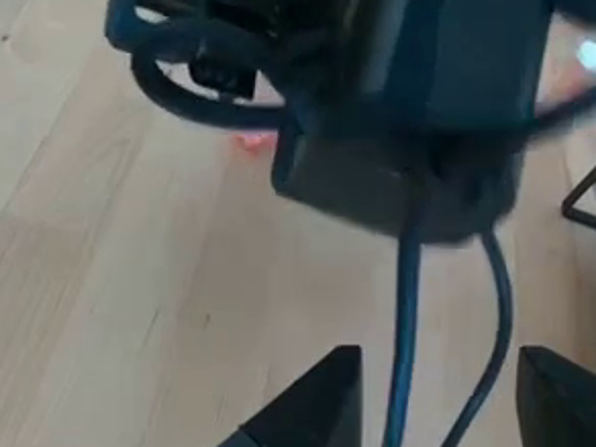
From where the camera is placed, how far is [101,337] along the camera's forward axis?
298 mm

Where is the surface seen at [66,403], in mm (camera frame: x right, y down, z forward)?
(-94, 74, 276)

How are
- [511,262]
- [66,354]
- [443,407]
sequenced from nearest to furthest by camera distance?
[66,354] < [443,407] < [511,262]

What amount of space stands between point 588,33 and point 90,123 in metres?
0.473

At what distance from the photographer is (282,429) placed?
0.074 metres

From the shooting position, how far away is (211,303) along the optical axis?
324 mm

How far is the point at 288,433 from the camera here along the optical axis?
72mm

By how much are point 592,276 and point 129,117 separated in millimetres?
303

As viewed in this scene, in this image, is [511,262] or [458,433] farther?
[511,262]

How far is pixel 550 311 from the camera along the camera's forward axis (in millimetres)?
384

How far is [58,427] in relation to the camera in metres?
0.269

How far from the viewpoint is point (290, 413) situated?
78 mm

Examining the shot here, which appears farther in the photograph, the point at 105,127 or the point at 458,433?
the point at 105,127

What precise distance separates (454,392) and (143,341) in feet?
0.511

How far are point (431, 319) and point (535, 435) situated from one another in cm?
27.0

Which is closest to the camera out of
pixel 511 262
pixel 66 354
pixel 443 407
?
pixel 66 354

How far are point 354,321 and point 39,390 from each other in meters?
0.150

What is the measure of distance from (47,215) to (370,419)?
7.20 inches

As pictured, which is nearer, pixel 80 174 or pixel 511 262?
pixel 80 174

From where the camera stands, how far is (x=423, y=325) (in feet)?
1.153

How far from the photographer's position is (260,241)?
356 mm

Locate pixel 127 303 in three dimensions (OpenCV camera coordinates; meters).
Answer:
(-0.078, 0.037, 0.312)

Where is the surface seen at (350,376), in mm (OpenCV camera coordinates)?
(7, 22, 92)
